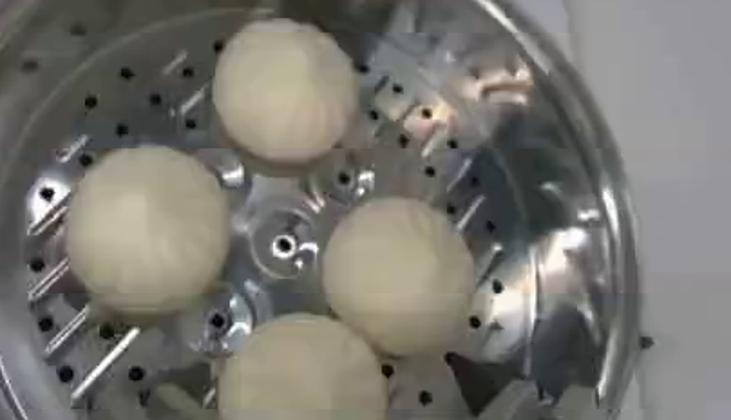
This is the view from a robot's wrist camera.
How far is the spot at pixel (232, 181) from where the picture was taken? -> 0.298 metres
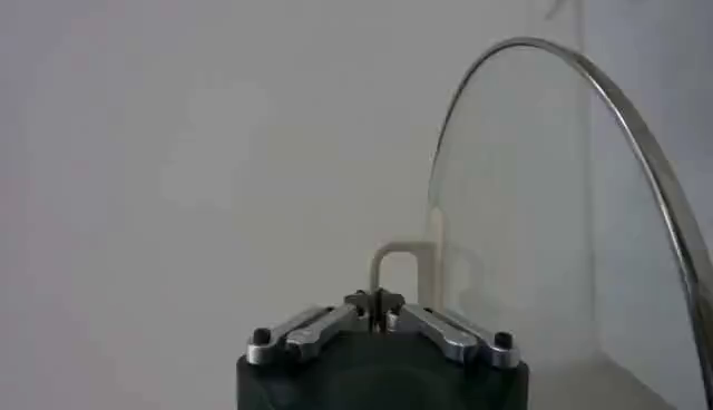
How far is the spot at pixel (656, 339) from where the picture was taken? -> 0.425 metres
